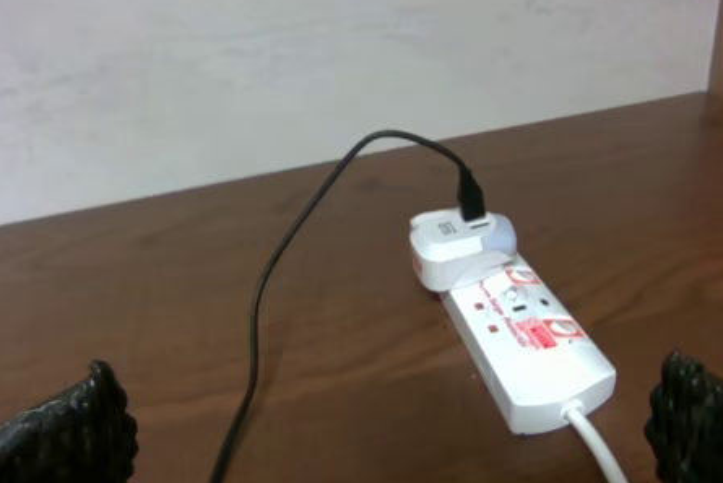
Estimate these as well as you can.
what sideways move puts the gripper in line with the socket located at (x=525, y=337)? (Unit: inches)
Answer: 3.2 in to the right
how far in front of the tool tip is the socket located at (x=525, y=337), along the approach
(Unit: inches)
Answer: 7.0 in
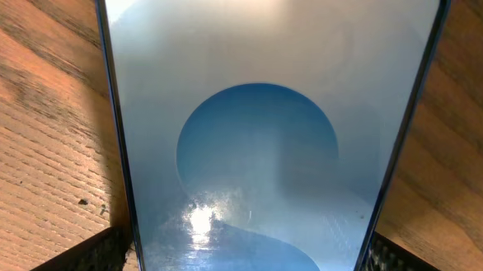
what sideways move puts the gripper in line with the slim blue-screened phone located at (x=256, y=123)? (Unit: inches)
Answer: 0.2 in to the right
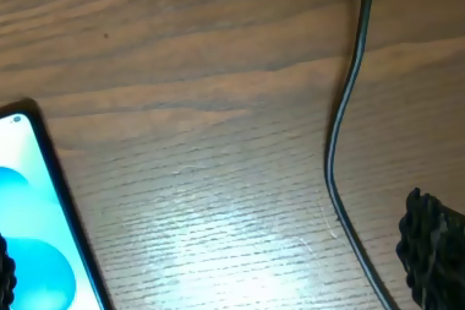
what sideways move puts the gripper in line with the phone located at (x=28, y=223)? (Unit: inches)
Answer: 3.9 in to the left
